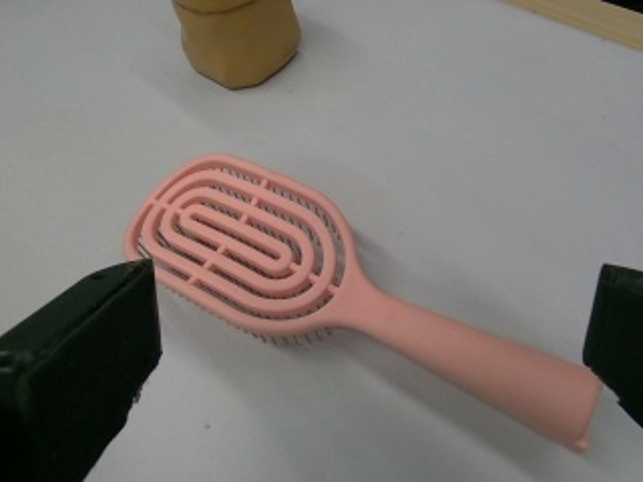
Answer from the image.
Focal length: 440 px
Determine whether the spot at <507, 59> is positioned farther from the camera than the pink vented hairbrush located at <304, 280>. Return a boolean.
true
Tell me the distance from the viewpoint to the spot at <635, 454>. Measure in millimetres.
171 millimetres
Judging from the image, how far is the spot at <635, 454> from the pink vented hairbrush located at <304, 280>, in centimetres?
15.1 centimetres
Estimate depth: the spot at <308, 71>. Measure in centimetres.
32.3 centimetres
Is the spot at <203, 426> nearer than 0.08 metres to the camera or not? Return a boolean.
false
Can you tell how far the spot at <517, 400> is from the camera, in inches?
6.3 inches
